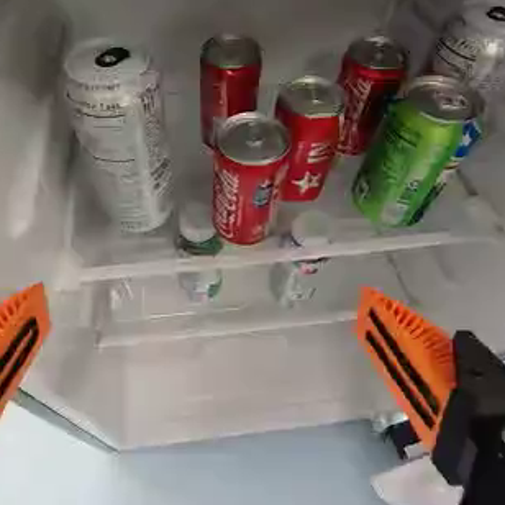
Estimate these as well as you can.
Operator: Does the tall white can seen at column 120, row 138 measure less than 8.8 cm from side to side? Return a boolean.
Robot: true
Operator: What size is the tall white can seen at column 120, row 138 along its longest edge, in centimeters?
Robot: 15.7 cm
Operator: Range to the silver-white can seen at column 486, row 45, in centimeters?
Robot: 27.2 cm
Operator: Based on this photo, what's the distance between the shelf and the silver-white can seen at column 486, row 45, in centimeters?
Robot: 21.0 cm
